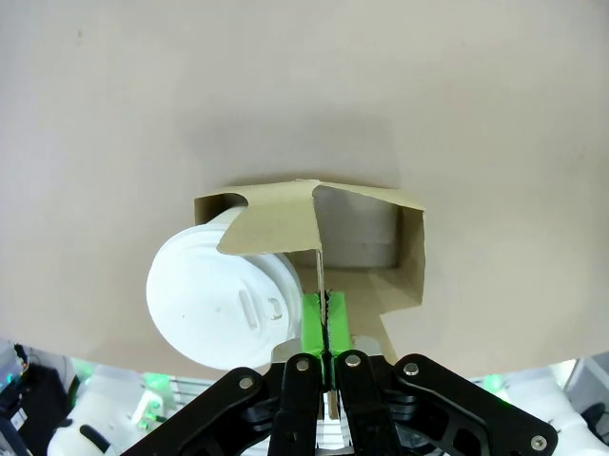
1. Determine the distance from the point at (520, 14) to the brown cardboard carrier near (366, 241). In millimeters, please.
approx. 315 mm
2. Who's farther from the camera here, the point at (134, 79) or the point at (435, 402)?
the point at (134, 79)
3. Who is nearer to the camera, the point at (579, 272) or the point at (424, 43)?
the point at (424, 43)
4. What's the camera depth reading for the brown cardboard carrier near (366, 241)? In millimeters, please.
approx. 348 mm
